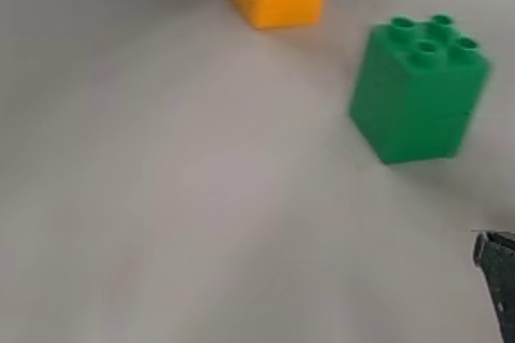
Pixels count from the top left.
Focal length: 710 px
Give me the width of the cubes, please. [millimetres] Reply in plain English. The cubes has a width of 40mm.
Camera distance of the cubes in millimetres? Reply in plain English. The cubes has a depth from the camera of 224mm.
